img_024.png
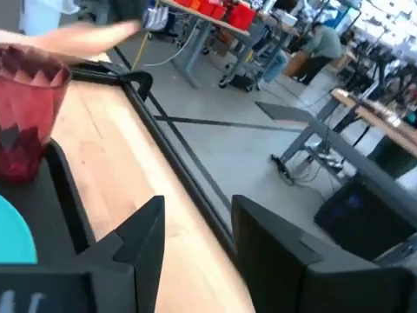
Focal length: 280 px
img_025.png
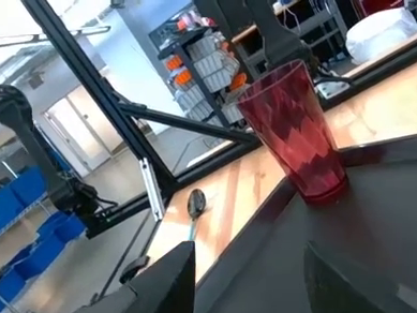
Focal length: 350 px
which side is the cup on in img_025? Right.
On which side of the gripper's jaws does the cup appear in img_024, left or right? Left.
